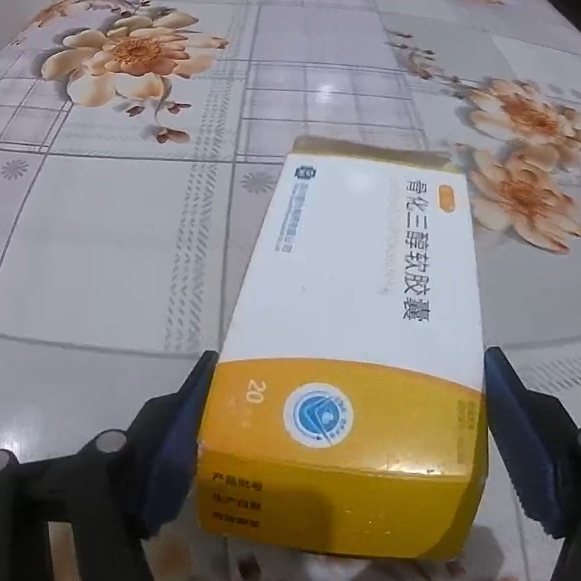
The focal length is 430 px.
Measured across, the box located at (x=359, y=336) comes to 6.7 cm.
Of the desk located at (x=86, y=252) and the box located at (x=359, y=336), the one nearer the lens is the box.
